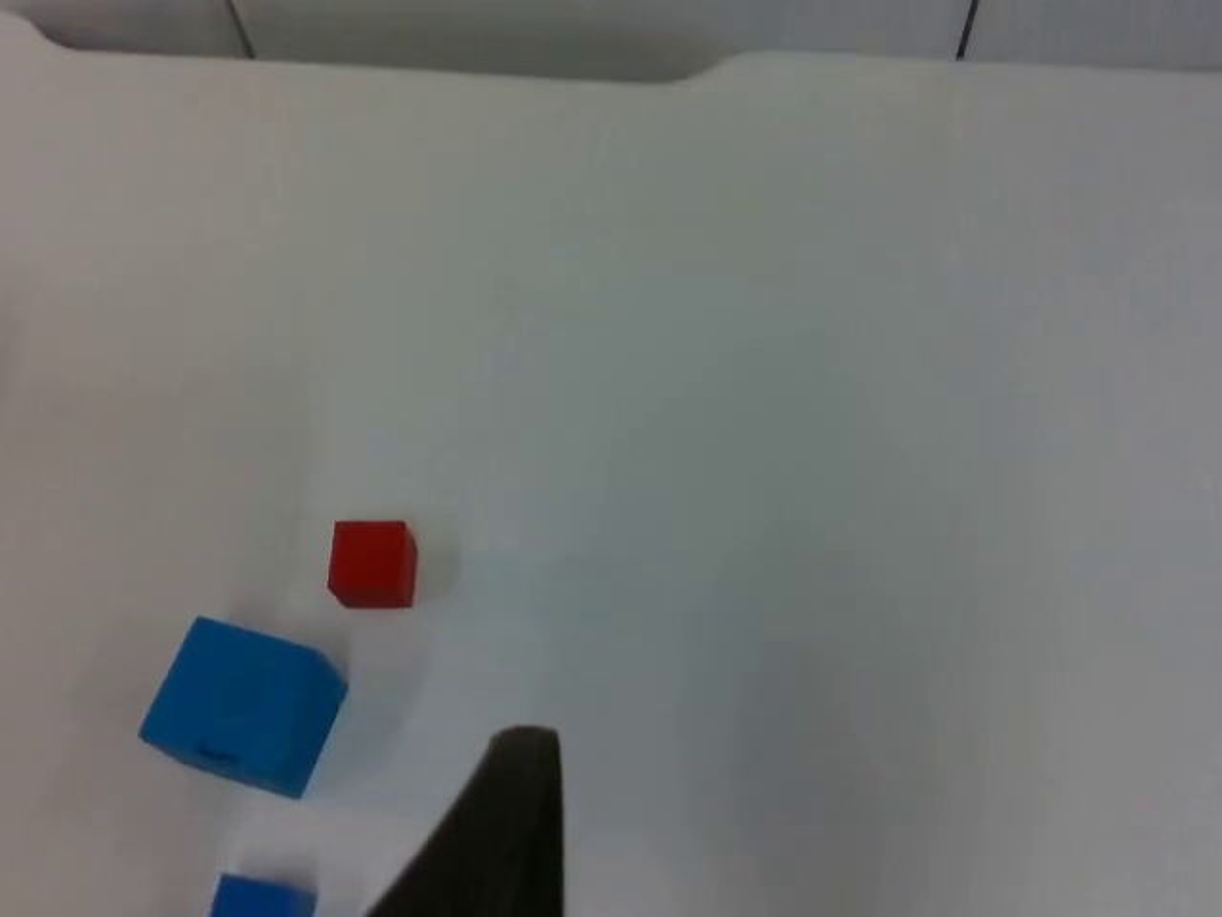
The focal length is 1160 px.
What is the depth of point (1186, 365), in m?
0.557
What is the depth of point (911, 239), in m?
0.598
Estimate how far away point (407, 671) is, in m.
0.492
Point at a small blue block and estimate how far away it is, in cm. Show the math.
Pixel: (249, 702)
Edges: (171, 672), (325, 738)
Span in pixels = √((325 - 171)² + (738 - 672)²) = 168 px
True span ≈ 6.6 cm
Distance from the camera = focal length · true span / span in pixels = 1160 · 6.6 / 168 = 45.6 cm
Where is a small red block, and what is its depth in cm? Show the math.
Pixel: (371, 574)
Edges: (373, 522), (373, 608)
Span in pixels = 608 - 522 = 86 px
True span ≈ 3.7 cm
Distance from the camera = focal length · true span / span in pixels = 1160 · 3.7 / 86 = 49.9 cm
